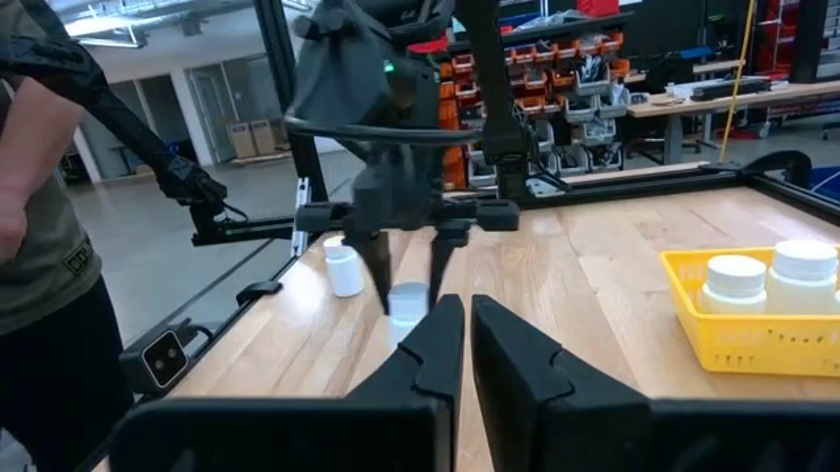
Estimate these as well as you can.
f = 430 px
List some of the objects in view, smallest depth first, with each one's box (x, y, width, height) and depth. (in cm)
- yellow plastic basket: [660, 248, 180, 128], 28.9 cm
- wooden workbench: [171, 187, 669, 285], 48.4 cm
- wooden workbench: [627, 81, 213, 37], 198.7 cm
- orange storage bin: [601, 31, 22, 21], 214.6 cm
- orange storage bin: [534, 43, 24, 19], 216.9 cm
- orange storage bin: [551, 72, 24, 17], 218.8 cm
- orange storage bin: [610, 59, 20, 20], 221.9 cm
- cardboard box: [228, 122, 29, 37], 478.7 cm
- cardboard box: [251, 118, 35, 38], 480.5 cm

